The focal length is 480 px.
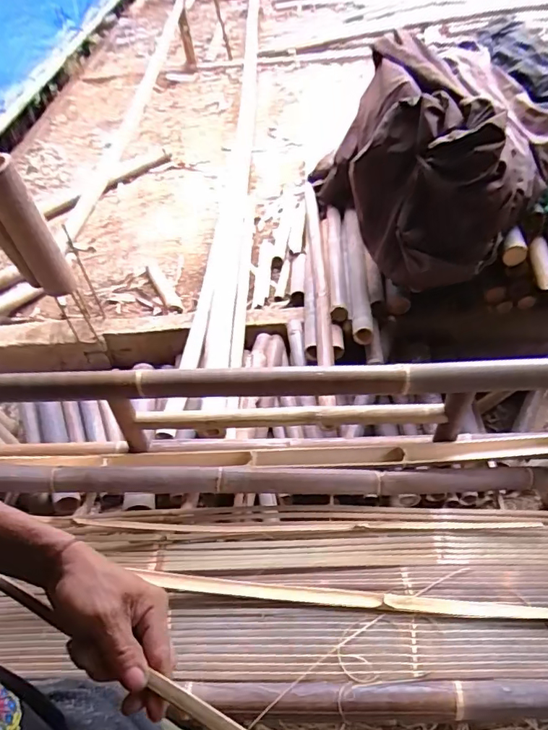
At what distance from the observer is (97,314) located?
6.420 feet

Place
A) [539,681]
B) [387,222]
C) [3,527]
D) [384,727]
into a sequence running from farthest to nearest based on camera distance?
[387,222] → [384,727] → [539,681] → [3,527]

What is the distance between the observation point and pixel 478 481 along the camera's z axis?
113.9 cm

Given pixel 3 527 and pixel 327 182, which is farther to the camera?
pixel 327 182

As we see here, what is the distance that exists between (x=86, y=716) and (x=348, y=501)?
2.740 feet

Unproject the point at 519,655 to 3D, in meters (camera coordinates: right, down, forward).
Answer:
(0.494, 0.582, 0.857)

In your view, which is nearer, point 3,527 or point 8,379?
point 3,527

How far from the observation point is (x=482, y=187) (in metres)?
1.34

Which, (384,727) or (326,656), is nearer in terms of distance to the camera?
(326,656)

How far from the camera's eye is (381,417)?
1.18 m

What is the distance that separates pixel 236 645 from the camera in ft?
3.04

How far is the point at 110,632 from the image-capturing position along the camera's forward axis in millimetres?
335

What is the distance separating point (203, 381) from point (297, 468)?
1.020 feet

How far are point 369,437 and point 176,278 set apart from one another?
122.5 cm

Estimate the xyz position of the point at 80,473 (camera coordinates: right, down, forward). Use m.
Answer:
(-0.456, 0.264, 1.144)

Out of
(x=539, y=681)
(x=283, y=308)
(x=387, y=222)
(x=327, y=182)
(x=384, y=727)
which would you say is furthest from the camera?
(x=327, y=182)

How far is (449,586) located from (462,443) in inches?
14.89

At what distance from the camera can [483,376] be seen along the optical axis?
1.08 metres

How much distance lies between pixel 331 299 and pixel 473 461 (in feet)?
2.56

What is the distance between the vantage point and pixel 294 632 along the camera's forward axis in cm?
92.9

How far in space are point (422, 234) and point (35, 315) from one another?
1466 millimetres

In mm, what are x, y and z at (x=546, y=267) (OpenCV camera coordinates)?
(777, -264, 1412)

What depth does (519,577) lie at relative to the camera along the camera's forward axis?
983 mm
